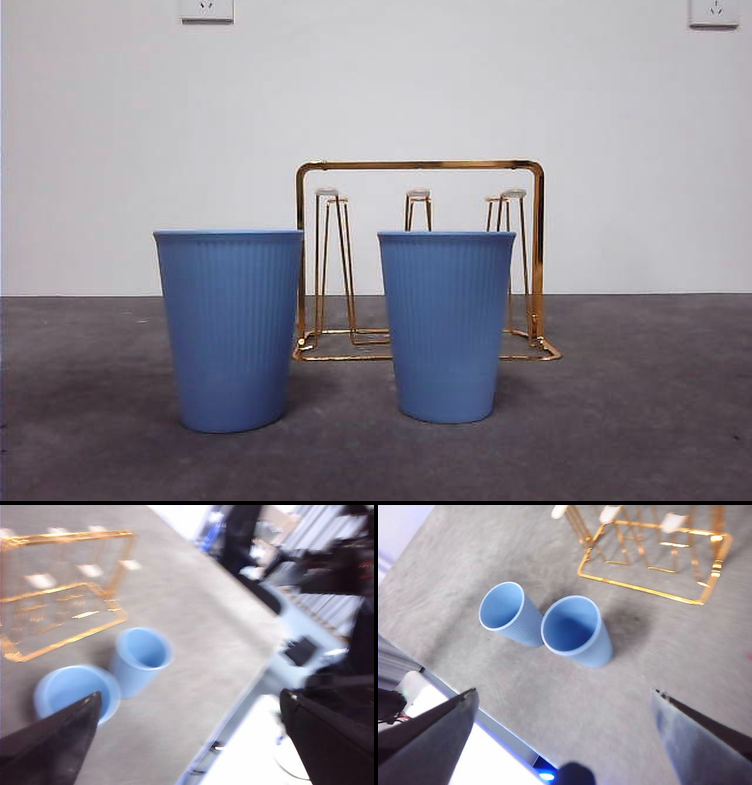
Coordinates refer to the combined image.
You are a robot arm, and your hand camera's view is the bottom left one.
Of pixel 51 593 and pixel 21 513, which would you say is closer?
pixel 51 593

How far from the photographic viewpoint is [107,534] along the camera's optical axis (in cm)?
44.7

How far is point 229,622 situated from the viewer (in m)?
0.768

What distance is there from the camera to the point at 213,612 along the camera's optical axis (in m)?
0.766

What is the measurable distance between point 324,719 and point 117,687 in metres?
0.380

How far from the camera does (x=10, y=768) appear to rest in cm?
7.3

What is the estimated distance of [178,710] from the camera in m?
0.486

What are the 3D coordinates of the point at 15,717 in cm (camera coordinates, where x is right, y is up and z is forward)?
(-23.5, -9.7, 35.7)

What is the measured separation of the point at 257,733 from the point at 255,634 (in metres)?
0.334

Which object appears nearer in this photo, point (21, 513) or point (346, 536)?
point (346, 536)

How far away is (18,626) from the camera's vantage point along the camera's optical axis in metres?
0.446

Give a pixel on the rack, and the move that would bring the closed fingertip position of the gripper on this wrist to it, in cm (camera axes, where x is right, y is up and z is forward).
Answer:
(59, 593), offset (-26.6, 13.3, 40.5)

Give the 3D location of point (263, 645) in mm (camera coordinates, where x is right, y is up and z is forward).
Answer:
(210, -1, 776)

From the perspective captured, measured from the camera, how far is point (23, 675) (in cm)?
39.9

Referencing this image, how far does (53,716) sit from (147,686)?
39.4 centimetres

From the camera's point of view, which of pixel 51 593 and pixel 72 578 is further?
pixel 72 578

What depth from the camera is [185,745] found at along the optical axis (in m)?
0.447

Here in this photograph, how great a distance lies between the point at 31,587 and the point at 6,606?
0.070 meters
